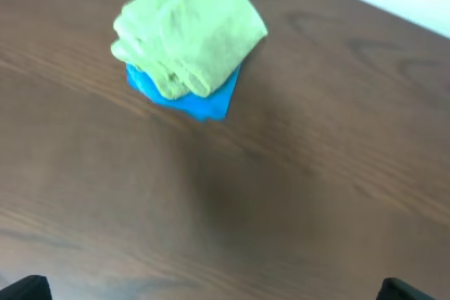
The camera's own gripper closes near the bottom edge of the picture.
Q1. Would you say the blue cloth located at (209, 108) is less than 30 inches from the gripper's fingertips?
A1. yes

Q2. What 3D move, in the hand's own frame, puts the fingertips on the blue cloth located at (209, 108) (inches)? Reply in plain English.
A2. You'd move 0.1 inches left, 2.3 inches down and 15.1 inches forward.

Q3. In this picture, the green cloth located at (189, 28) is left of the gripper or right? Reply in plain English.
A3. Left, no doubt.

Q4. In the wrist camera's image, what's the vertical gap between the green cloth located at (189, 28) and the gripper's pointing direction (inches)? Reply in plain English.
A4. Move 1.6 inches up.

